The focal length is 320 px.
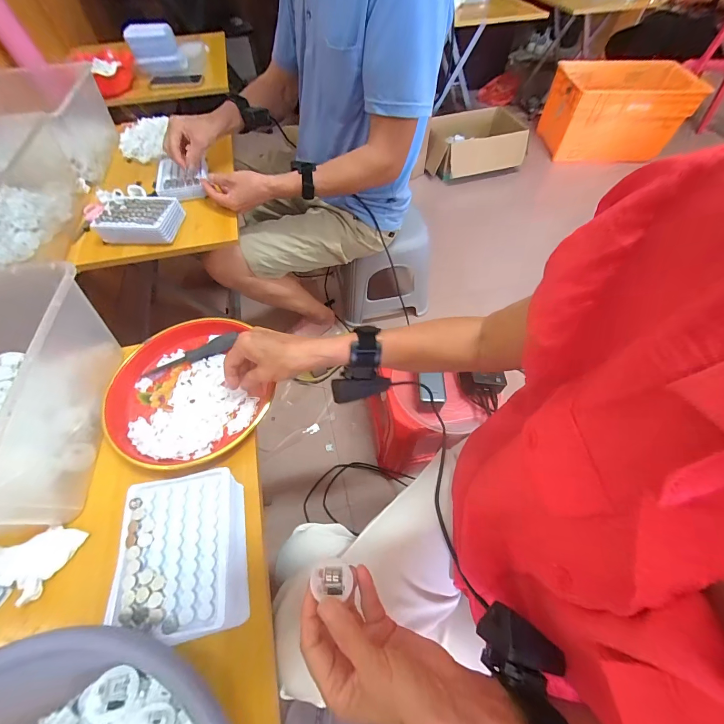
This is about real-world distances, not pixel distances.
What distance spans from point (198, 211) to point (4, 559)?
24.65 inches

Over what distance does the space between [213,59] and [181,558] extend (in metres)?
1.587

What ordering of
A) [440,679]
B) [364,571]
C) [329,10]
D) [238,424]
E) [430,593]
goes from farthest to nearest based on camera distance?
[329,10], [238,424], [430,593], [364,571], [440,679]

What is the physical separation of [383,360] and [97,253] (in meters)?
0.634

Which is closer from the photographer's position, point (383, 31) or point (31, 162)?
point (383, 31)

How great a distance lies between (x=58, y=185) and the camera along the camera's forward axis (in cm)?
67.7

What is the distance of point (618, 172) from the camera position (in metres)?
1.725

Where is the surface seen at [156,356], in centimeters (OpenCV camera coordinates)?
(-30.4, -0.8, 47.2)

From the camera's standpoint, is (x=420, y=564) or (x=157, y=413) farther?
(x=157, y=413)

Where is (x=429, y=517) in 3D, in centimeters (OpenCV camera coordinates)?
(8.4, 19.2, 39.5)

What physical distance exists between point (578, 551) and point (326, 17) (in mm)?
789

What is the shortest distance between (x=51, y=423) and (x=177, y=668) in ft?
1.126

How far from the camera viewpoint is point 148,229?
58.6 centimetres

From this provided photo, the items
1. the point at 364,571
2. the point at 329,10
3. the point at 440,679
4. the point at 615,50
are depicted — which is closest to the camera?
the point at 440,679

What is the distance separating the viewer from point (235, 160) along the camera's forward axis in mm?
824

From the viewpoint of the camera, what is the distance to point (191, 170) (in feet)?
2.213

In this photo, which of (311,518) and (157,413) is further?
(311,518)

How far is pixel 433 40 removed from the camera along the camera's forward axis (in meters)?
0.565

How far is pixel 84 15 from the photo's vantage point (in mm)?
1345

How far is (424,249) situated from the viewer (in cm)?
96.9

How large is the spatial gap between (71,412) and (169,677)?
0.349 metres

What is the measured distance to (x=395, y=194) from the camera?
0.743m

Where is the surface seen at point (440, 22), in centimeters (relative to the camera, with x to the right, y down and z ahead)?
(13.4, -58.4, 55.0)
